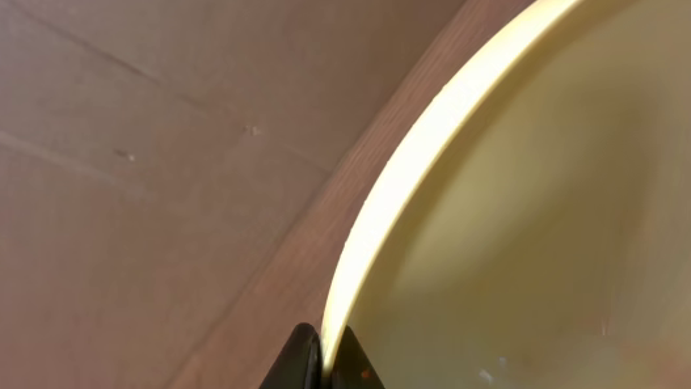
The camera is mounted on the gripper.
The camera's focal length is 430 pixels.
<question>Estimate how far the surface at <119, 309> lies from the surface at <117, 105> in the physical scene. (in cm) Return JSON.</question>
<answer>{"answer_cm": 32.5}</answer>
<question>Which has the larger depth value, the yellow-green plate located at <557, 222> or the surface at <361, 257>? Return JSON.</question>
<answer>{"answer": "yellow-green plate located at <557, 222>"}</answer>
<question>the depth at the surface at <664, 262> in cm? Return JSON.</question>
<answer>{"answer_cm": 14.8}</answer>
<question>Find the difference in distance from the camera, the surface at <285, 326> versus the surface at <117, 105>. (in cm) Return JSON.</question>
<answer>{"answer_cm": 8.0}</answer>
